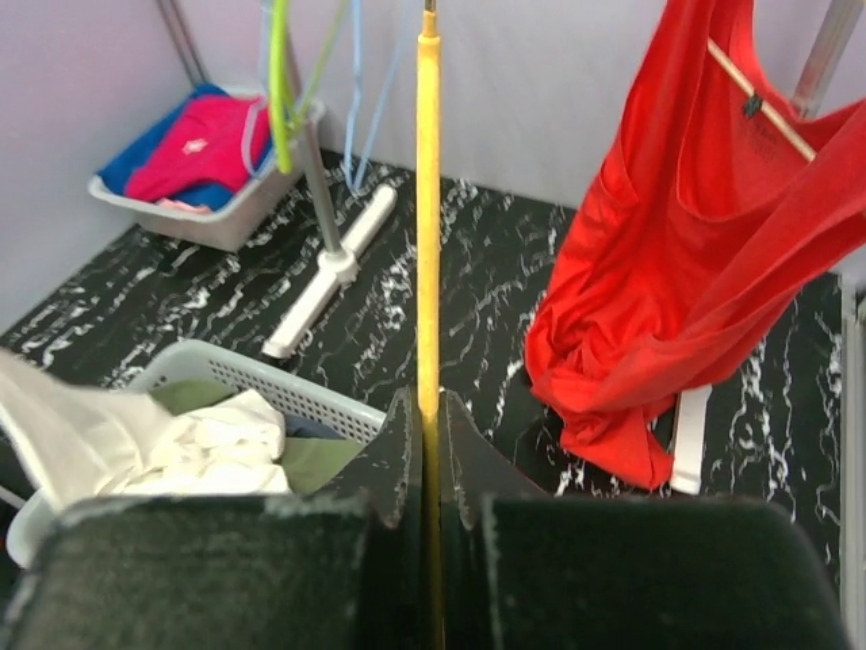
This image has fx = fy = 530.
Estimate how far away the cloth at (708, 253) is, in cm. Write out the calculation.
Actual size ≈ 38.7 cm
Endpoints: (614, 473), (778, 94)
Apparent size = √((778 - 614)² + (473 - 94)²) = 413 px
Distance from the camera = focal length × actual size / apparent size = 530 × 38.7 / 413 = 49.7 cm
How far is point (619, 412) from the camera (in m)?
0.590
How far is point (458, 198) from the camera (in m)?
0.918
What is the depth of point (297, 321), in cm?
73.7
